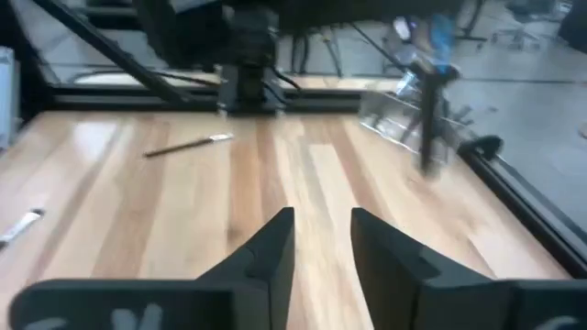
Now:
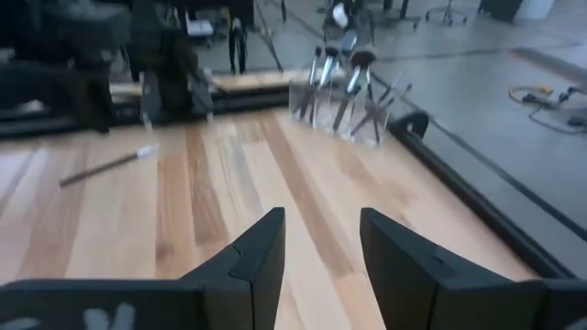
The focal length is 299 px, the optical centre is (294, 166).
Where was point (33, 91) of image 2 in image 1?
moved
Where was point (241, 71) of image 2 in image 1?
[301, 73]
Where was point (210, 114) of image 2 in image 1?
[280, 111]
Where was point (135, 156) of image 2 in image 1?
[210, 140]
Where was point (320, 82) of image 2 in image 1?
[396, 94]
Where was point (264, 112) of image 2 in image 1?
[332, 116]
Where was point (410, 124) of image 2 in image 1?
[479, 147]
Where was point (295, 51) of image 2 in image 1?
[354, 59]
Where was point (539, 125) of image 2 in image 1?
out of view
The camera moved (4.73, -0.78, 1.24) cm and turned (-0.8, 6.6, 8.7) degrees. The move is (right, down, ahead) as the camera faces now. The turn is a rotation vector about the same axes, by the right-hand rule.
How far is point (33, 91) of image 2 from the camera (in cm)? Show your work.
Same point in image 1: it moved, so can't triangulate
Depth by eye ~ 24.7 cm
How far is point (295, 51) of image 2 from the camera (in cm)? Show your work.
Same point in image 1: (354, 59)
Lens distortion: small
Corrected for the turn = (354, 59) rotated by (0.8, -6.6, -8.7) degrees = (302, 51)
Shift in x = 302 - 295 = 7 px, too small to triangulate
Depth by eye ~ 315.8 cm
